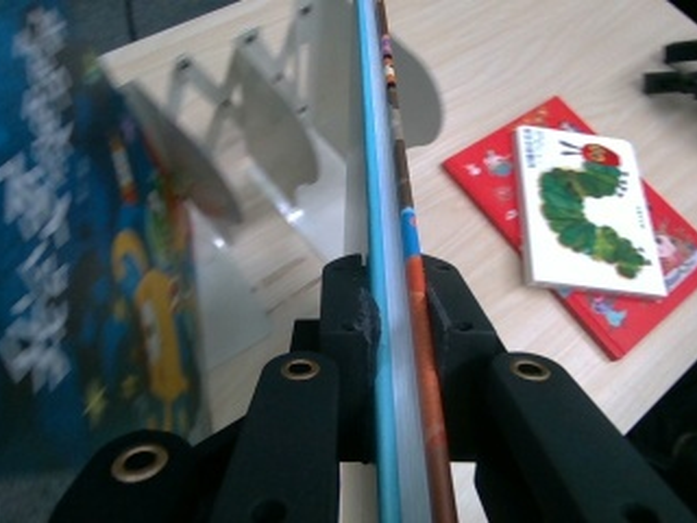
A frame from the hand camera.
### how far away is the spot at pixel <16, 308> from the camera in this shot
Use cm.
Roughly 14.8 cm.

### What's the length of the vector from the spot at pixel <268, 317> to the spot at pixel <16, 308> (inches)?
That's roughly 10.3 in.

